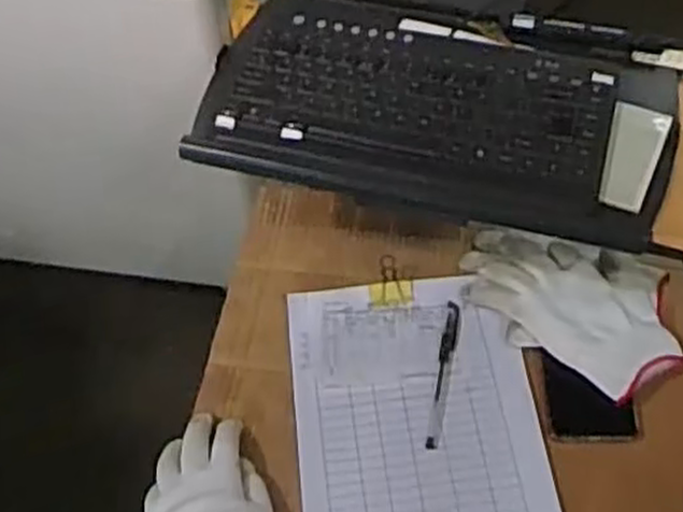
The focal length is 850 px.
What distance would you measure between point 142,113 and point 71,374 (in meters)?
0.580

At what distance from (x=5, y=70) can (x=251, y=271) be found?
64.0cm

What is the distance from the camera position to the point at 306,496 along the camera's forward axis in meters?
0.721

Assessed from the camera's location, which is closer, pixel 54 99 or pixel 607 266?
pixel 607 266

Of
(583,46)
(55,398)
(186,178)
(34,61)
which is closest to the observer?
(583,46)

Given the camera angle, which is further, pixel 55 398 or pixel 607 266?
pixel 55 398

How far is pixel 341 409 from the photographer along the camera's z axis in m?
0.765

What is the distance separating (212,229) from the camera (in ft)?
4.895

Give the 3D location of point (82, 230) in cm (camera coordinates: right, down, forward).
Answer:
(-44.5, -4.3, 147.1)

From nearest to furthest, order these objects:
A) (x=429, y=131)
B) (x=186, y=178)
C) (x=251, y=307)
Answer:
(x=429, y=131) → (x=251, y=307) → (x=186, y=178)

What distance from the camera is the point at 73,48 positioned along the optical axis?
51.27 inches

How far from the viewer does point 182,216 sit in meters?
1.482

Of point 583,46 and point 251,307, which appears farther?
point 251,307

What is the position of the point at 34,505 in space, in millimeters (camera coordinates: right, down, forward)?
(-589, 478, 1646)

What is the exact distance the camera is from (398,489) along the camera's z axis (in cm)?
71.8

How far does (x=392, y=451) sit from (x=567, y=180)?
277 millimetres

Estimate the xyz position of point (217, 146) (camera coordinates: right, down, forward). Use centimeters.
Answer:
(-9.9, -8.8, 68.7)

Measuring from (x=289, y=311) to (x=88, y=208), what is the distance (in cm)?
74.6

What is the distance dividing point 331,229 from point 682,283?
1.137ft

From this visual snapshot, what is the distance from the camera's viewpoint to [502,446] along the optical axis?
0.729 m

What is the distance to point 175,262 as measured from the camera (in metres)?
1.524

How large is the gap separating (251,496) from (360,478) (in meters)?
0.094

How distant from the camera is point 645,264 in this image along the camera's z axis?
2.633 feet
